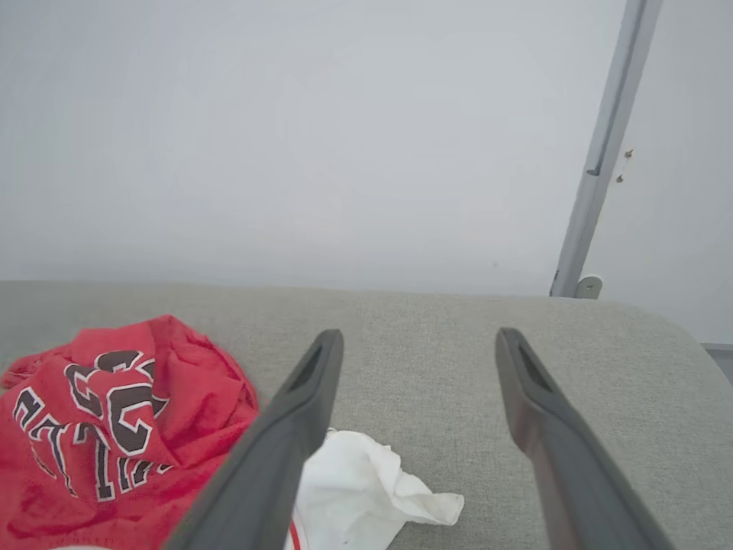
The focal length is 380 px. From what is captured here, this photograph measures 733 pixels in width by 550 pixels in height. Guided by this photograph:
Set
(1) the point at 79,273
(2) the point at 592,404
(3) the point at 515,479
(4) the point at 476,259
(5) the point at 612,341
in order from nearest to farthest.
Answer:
(3) the point at 515,479, (2) the point at 592,404, (5) the point at 612,341, (4) the point at 476,259, (1) the point at 79,273

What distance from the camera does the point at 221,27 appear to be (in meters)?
0.47

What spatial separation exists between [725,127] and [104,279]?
1022 mm

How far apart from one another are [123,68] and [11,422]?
43.1 cm

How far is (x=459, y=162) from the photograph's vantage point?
0.52m

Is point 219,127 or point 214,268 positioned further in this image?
point 214,268

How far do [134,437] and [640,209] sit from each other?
695mm

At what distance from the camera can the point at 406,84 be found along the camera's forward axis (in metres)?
0.48

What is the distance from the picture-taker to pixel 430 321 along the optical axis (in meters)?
0.43

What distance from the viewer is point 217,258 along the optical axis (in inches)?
25.99

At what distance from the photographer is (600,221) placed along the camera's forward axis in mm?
581

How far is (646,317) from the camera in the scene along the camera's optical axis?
0.42 metres

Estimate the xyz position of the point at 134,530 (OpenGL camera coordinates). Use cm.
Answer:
(-14.3, -15.9, -24.7)

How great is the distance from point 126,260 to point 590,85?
757mm

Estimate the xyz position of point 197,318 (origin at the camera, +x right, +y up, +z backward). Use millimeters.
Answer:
(-192, -50, -459)

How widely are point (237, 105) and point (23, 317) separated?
1.229ft

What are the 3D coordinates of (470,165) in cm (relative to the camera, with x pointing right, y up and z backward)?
(14.7, 15.5, -52.2)

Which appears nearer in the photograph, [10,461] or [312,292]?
[10,461]

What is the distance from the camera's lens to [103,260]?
0.69 meters

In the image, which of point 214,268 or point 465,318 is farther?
point 214,268

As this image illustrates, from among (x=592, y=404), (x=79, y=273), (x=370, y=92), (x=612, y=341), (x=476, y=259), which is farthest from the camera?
(x=79, y=273)

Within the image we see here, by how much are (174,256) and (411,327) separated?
1.488 feet

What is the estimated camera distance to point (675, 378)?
0.34 metres
